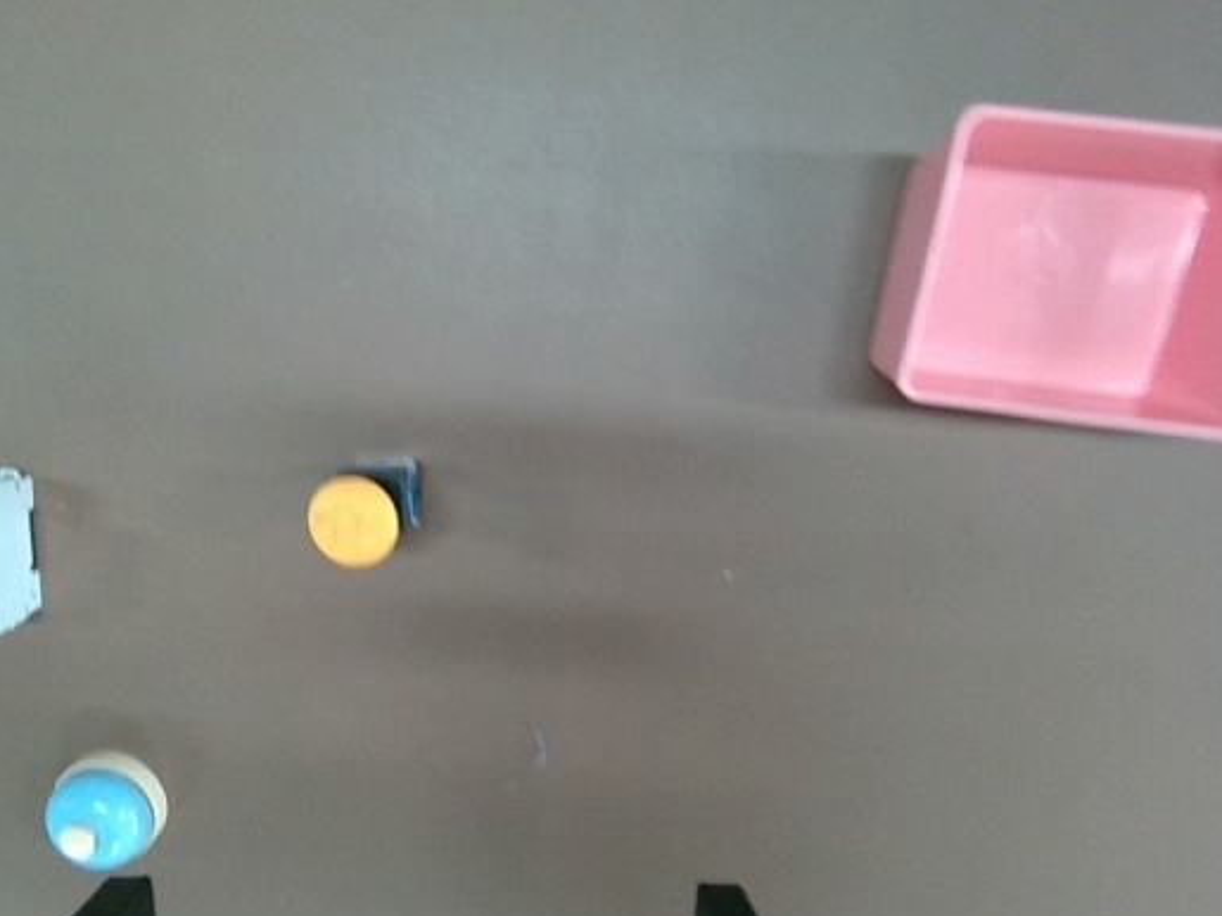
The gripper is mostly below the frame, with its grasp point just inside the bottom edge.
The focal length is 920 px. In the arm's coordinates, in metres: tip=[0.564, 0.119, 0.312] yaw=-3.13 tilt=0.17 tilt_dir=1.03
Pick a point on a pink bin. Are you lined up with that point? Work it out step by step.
Pink bin: at (1066, 278)
Where the gripper would land: (523, 528)
Offset right in the picture ~ 0.251 m
Offset up in the picture ~ 0.119 m
Picture right, in the arm's axes = (cos(yaw), sin(yaw)) = (cos(-3.13), sin(-3.13)) = (-1.000, -0.012)
Picture up, in the arm's axes = (-sin(yaw), cos(yaw)) = (0.012, -1.000)
Move = offset right * picture right + offset up * picture up = 0.251 * (-1.000, -0.012) + 0.119 * (0.012, -1.000) = (-0.250, -0.122) m
Target = tip + move = (0.564, 0.119) + (-0.250, -0.122) = (0.314, -0.003) m
Distance to move = sqrt((-0.250)**2 + (-0.122)**2) = 0.278 m
Lined up (within 0.02 m)? 0.278 >= 0.02, so no
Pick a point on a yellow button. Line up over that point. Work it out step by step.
Yellow button: at (354, 520)
Where the gripper would land: (523, 528)
Offset right in the picture ~ -0.069 m
Offset up in the picture ~ 0.020 m
Picture right, in the arm's axes = (cos(yaw), sin(yaw)) = (cos(-3.13), sin(-3.13)) = (-1.000, -0.012)
Picture up, in the arm's axes = (-sin(yaw), cos(yaw)) = (0.012, -1.000)
Move = offset right * picture right + offset up * picture up = -0.069 * (-1.000, -0.012) + 0.020 * (0.012, -1.000) = (0.069, -0.019) m
Target = tip + move = (0.564, 0.119) + (0.069, -0.019) = (0.633, 0.100) m
Distance to move = sqrt(0.069**2 + (-0.019)**2) = 0.072 m
Lined up before moving (within 0.02 m)? 0.072 >= 0.02, so no
